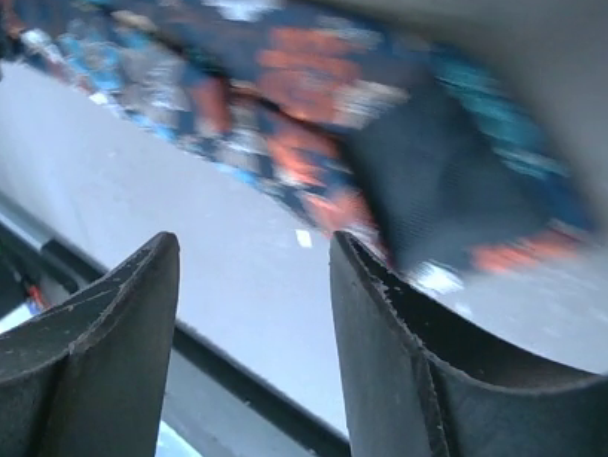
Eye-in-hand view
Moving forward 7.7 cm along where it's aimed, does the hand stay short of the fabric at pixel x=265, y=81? no
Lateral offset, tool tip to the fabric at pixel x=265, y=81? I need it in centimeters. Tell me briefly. Roughly 0.3 cm right for the fabric at pixel x=265, y=81.
